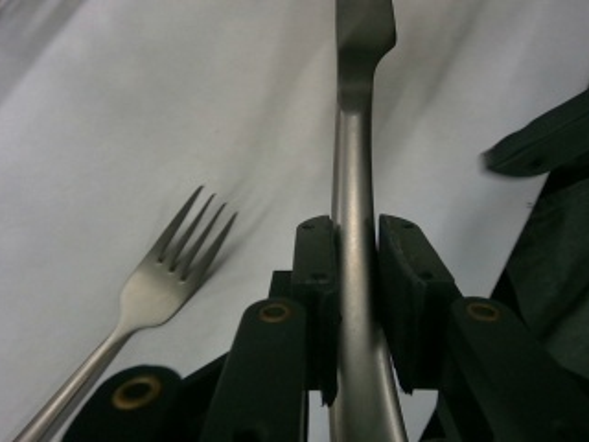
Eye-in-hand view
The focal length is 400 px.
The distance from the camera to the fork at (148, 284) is 6.5 inches.
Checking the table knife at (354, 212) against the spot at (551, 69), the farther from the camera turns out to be the spot at (551, 69).
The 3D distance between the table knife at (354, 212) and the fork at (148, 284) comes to 4.2 inches.
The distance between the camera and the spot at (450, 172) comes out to 7.2 inches.
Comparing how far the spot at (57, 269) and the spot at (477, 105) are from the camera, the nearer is the spot at (57, 269).
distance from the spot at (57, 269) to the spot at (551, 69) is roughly 9.7 inches
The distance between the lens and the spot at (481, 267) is 7.1 inches.
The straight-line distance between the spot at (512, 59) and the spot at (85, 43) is 7.8 inches.
